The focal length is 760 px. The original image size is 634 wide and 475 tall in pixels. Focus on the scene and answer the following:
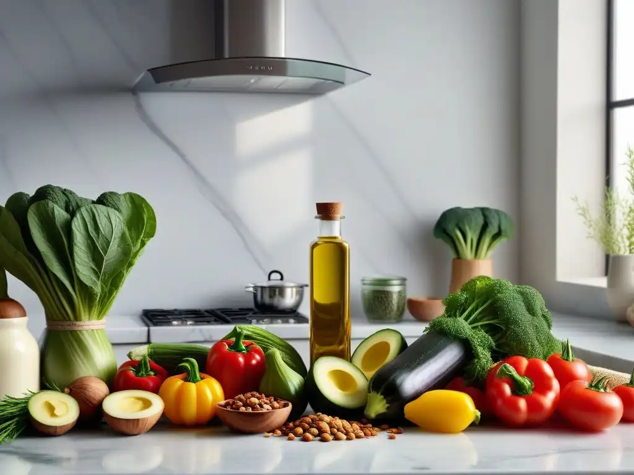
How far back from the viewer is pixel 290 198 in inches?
131

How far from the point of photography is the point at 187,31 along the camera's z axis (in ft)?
10.4

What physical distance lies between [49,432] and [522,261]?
2.86m

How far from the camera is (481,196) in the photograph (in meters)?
3.57

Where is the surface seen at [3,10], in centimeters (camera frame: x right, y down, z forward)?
(-123, -89, 300)

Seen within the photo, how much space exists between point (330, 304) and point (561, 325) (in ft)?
6.09

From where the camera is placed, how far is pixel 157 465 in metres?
1.00

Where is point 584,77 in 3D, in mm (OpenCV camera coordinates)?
(1176, -703, 3354)

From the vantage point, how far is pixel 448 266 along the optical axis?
3508 mm

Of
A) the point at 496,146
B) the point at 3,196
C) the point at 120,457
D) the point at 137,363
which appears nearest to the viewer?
the point at 120,457

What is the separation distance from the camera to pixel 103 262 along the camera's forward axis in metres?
1.20

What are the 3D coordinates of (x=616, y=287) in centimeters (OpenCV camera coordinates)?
(111, 18, 282)

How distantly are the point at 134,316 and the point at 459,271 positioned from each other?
1.40 metres

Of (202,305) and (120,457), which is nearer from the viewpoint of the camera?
(120,457)

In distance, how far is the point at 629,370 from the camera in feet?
6.68

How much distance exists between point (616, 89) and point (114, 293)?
109 inches

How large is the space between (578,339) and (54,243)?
182 cm

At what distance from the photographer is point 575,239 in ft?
11.1

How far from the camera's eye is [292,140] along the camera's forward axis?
3.33 m

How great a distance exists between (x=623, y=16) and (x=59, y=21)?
237 cm

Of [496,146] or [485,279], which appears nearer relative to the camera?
[485,279]

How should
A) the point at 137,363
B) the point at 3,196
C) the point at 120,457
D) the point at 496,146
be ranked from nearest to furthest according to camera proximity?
the point at 120,457 → the point at 137,363 → the point at 3,196 → the point at 496,146
